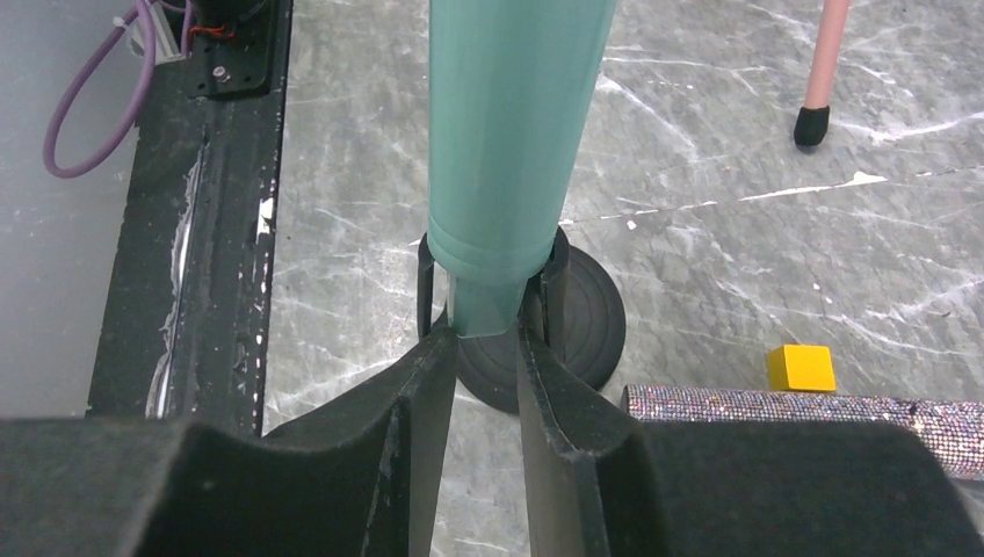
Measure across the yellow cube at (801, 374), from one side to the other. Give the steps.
Real size ≈ 2.5 cm
Edges: (801, 345), (801, 390)
Size in the image = 390 - 345 = 45 px
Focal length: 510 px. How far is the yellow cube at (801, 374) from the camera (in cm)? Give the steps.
Distance from the camera = focal length · real size / size in the image = 510 · 2.5 / 45 = 28.3 cm
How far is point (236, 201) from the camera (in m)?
0.381
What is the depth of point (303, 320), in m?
0.343
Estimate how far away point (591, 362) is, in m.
0.307
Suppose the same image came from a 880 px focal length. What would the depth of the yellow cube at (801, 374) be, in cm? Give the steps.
Distance from the camera = focal length · real size / size in the image = 880 · 2.5 / 45 = 48.9 cm
